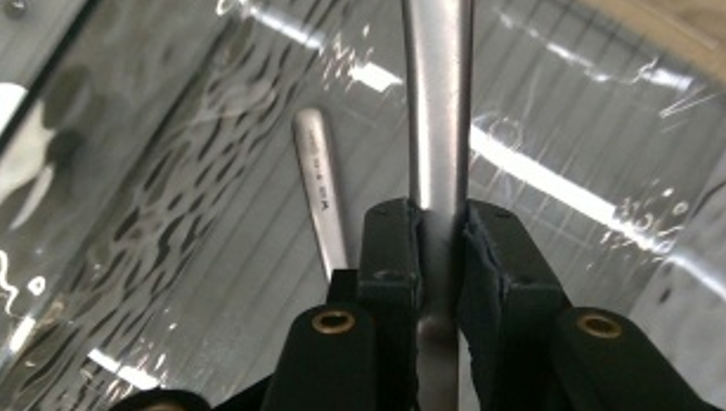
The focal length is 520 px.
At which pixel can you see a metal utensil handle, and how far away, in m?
(441, 98), 0.086 m

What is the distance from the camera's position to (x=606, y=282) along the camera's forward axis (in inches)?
7.26

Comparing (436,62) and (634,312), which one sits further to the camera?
(634,312)

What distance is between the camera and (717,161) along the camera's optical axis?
0.18 m

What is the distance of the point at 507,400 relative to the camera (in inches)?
2.91

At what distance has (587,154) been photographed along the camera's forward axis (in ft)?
0.61

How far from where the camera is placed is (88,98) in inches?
5.22

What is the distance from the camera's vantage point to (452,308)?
94 millimetres

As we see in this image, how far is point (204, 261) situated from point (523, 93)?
133 mm

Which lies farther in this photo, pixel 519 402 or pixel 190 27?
pixel 190 27

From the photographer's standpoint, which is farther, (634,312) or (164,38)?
(634,312)

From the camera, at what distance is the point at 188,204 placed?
6.55 inches

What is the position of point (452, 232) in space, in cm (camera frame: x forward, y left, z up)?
(9.2, -1.6, -0.5)

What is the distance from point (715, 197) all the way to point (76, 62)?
0.20 meters

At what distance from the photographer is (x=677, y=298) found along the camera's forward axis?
0.540ft

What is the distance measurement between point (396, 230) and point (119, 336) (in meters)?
0.14

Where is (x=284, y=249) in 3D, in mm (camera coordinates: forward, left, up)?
(190, 28, -16)
